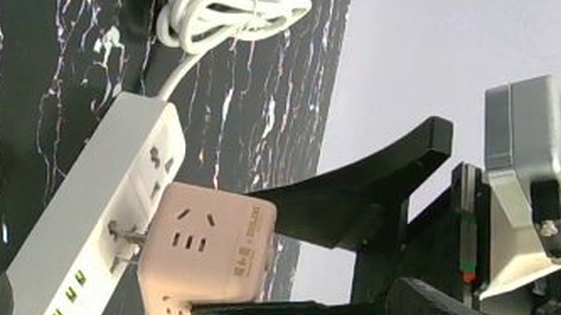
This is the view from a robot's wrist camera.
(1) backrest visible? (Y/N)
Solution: N
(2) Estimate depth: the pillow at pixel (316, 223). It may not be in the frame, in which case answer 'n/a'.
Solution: n/a
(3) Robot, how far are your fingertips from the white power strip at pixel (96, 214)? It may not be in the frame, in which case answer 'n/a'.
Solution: ~182 millimetres
